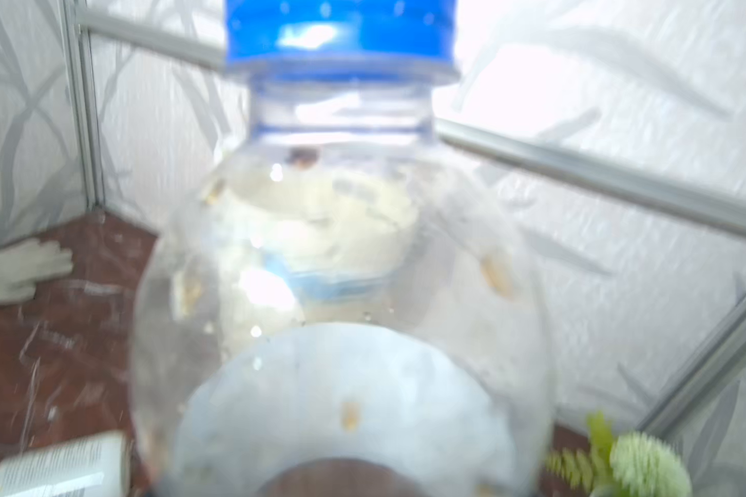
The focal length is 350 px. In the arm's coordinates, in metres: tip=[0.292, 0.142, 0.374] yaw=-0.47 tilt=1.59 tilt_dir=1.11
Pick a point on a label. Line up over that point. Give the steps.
Label: at (66, 483)
Going straight down, the gripper lands: below the image
Offset right in the image: about -0.192 m
Offset up in the image: about 0.128 m
Image right, in the arm's axes = (cos(yaw), sin(yaw)) = (cos(-0.47), sin(-0.47)) = (0.892, -0.453)
Image up, in the arm's axes = (-sin(yaw), cos(yaw)) = (0.453, 0.892)
Move = offset right * image right + offset up * image up = -0.192 * (0.892, -0.453) + 0.128 * (0.453, 0.892) = (-0.113, 0.201) m
Target = tip + move = (0.292, 0.142) + (-0.113, 0.201) = (0.179, 0.343) m
Distance to move = sqrt((-0.113)^2 + 0.201^2) = 0.231 m
Lined up already (within 0.02 m)? 0.231 >= 0.02, so no
